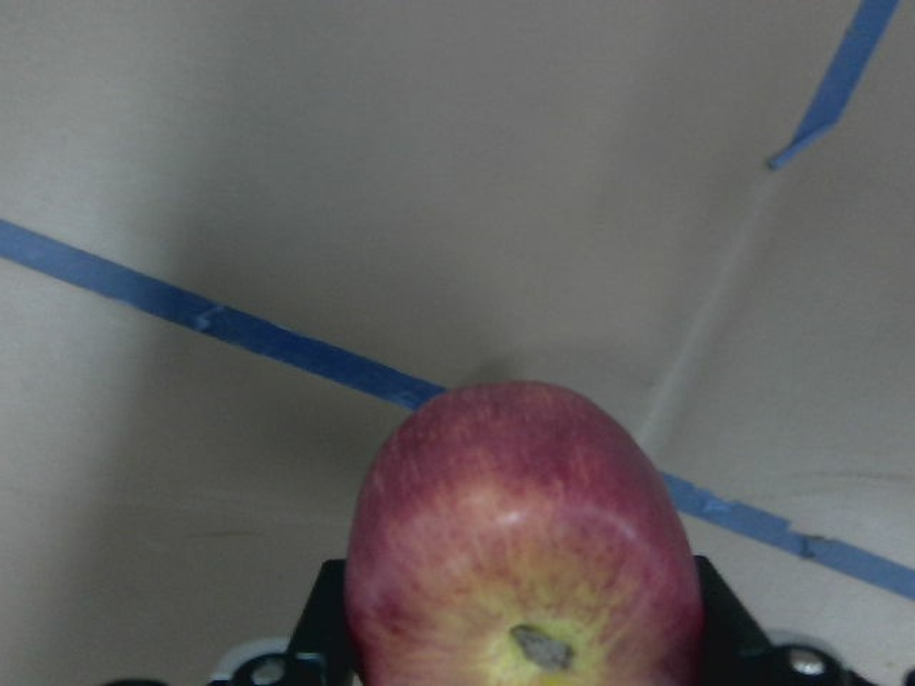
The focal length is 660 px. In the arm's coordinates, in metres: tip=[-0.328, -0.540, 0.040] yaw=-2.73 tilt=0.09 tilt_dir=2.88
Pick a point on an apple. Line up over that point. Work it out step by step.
Apple: pixel (519, 556)
Going straight down, the gripper lands at: (512, 583)
Error right in the image ≈ -0.004 m
Error up in the image ≈ 0.024 m
Image right, in the arm's axes = (cos(yaw), sin(yaw)) = (cos(-2.73), sin(-2.73)) = (-0.916, -0.400)
Image up, in the arm's axes = (-sin(yaw), cos(yaw)) = (0.400, -0.916)
Move = error right × image right + error up × image up = -0.004 × (-0.916, -0.400) + 0.024 × (0.400, -0.916) = (0.013, -0.020) m
Goal = tip + move = (-0.328, -0.540) + (0.013, -0.020) = (-0.315, -0.560) m
Length of the move = √(0.013² + (-0.020)²) = 0.024 m
Already lined up (within 0.02 m)? 0.024 ≥ 0.02, so no
